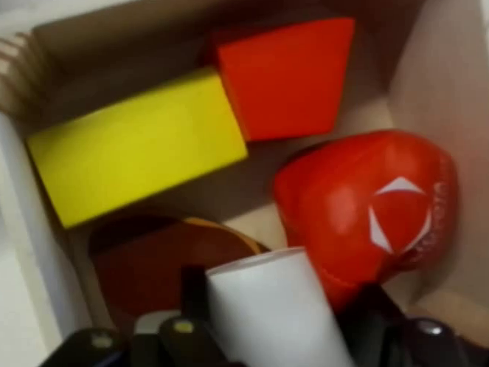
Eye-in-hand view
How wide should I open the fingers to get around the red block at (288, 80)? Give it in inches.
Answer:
approx. 1.5 inches
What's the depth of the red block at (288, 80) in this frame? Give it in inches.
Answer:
approx. 6.3 inches
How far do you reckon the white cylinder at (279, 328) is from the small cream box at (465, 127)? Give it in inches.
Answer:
approx. 3.3 inches
